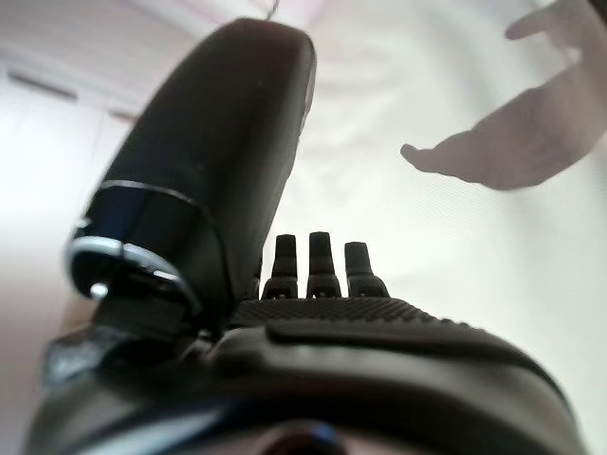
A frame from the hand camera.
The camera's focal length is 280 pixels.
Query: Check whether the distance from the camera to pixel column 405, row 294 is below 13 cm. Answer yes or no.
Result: No.
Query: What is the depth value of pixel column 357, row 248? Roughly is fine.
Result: About 15 cm.
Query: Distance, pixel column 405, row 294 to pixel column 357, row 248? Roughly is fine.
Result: About 19 cm.
